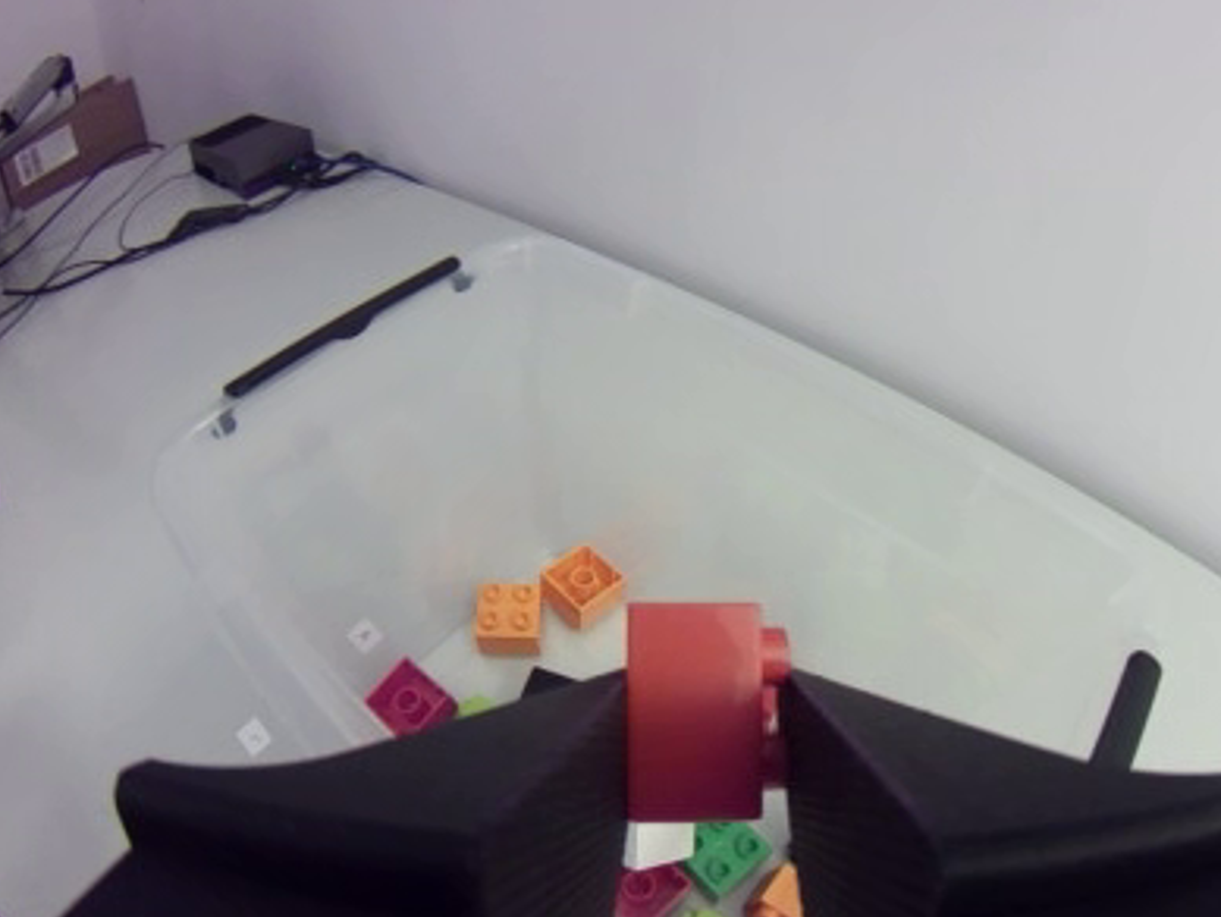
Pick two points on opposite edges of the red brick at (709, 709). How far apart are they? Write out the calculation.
True size ≈ 3.3 cm
Endpoints: (709, 604), (709, 821)
Apparent size = 821 - 604 = 217 px
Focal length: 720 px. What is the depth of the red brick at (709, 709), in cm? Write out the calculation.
Depth = focal length × true size / apparent size = 720 × 3.3 / 217 = 10.9 cm
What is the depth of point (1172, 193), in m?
0.328
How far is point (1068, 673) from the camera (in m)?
0.200
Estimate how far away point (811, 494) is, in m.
0.254
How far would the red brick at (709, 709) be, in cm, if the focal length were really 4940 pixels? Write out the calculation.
Depth = focal length × true size / apparent size = 4940 × 3.3 / 217 = 75.1 cm
